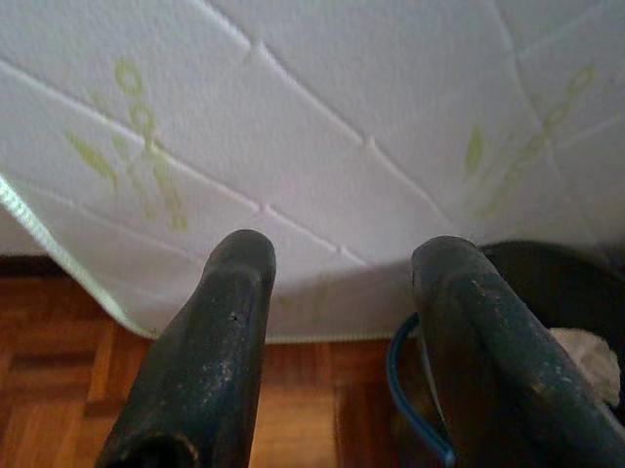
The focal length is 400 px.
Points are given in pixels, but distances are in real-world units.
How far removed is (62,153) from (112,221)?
84 millimetres

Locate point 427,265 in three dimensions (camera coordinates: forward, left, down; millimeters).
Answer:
(90, -25, 7)

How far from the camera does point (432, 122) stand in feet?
0.913

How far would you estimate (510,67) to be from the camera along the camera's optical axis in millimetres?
245

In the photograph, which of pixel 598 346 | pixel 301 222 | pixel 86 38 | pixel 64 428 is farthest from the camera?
pixel 64 428

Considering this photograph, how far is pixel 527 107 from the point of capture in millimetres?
275

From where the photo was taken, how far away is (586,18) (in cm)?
22.1

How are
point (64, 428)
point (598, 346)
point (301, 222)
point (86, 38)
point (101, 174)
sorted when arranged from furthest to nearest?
point (64, 428), point (598, 346), point (301, 222), point (101, 174), point (86, 38)

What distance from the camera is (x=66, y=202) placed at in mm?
314

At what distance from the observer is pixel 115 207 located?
0.326m

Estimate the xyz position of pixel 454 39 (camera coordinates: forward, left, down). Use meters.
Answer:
(0.225, -0.079, -0.110)

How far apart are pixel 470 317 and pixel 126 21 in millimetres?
217

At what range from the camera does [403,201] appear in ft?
1.176

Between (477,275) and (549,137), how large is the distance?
0.285 meters

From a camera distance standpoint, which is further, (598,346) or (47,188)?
(598,346)

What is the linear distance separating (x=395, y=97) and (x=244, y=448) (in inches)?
9.27

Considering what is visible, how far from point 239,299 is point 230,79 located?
0.199 metres

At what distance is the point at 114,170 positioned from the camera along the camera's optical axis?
28.9 cm

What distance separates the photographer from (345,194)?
1.117 feet

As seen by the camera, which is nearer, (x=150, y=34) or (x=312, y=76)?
(x=150, y=34)

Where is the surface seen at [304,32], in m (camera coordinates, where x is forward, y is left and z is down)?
(0.213, 0.006, -0.108)

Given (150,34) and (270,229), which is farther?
(270,229)

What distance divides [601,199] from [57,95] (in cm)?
45.9
